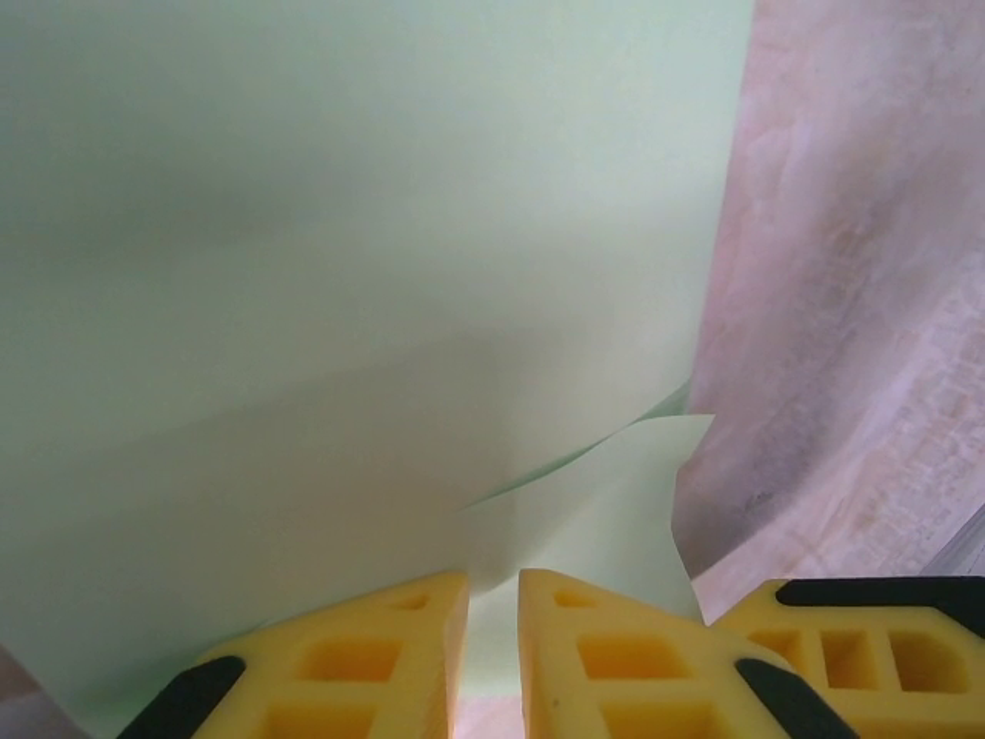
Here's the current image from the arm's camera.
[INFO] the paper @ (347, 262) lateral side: Left.
